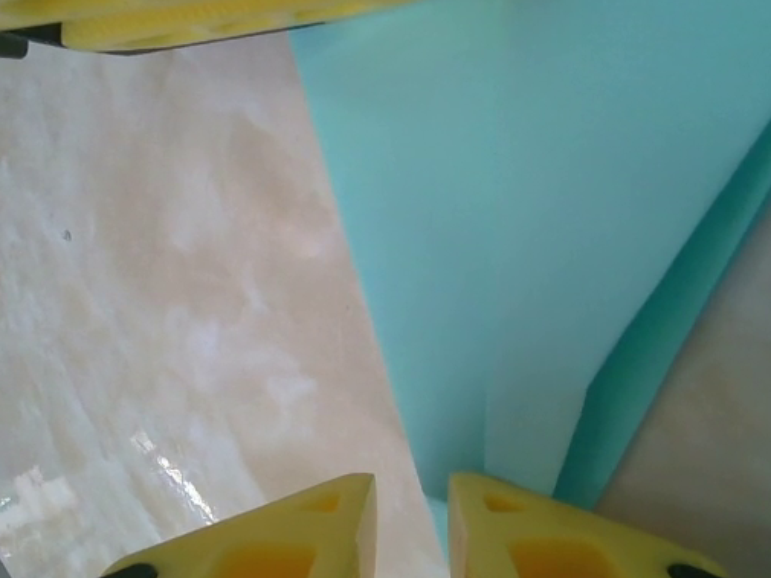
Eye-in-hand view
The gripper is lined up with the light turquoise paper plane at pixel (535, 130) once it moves 0.6 inches right and 2.1 inches up.
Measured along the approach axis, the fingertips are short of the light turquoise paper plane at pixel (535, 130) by 0.5 inches.
